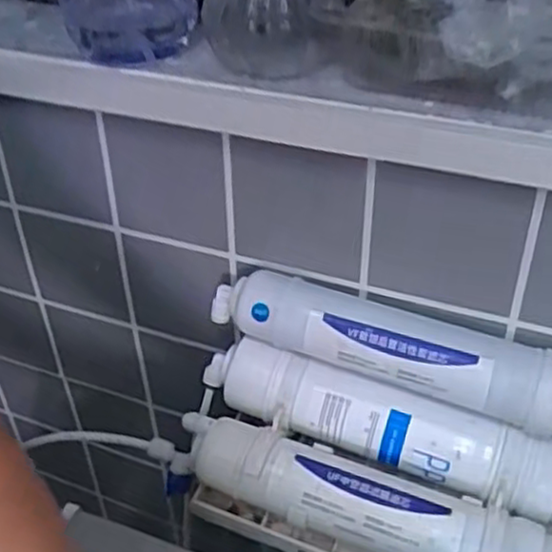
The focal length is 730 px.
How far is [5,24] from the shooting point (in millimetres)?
559

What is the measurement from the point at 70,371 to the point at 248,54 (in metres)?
0.391

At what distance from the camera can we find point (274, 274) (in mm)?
510

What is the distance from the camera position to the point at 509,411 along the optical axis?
0.452m

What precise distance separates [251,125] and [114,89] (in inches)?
3.73

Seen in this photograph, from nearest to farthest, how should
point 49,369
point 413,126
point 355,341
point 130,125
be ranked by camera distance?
point 413,126, point 355,341, point 130,125, point 49,369

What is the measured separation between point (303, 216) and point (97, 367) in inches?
10.66

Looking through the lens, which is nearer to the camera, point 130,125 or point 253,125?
point 253,125

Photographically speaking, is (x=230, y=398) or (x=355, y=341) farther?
(x=230, y=398)

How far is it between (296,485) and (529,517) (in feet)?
0.469

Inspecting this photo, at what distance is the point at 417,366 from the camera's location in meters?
0.457

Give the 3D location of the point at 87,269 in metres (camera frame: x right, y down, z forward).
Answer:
(-0.159, -0.005, 0.612)

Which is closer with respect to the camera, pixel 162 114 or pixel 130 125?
pixel 162 114

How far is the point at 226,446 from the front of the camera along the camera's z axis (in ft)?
1.578

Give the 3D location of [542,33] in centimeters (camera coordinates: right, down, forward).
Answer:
(12.9, -11.7, 35.3)

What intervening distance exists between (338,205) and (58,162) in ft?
0.720

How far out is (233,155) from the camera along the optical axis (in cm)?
50.5

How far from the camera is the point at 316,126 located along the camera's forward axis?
42.7 centimetres

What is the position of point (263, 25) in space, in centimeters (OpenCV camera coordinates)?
(-0.8, -15.5, 44.9)

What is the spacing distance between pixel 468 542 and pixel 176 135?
12.79 inches

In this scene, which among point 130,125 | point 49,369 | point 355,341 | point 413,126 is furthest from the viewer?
point 49,369

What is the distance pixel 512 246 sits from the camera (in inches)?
18.35

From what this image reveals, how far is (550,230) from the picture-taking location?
43.4 centimetres
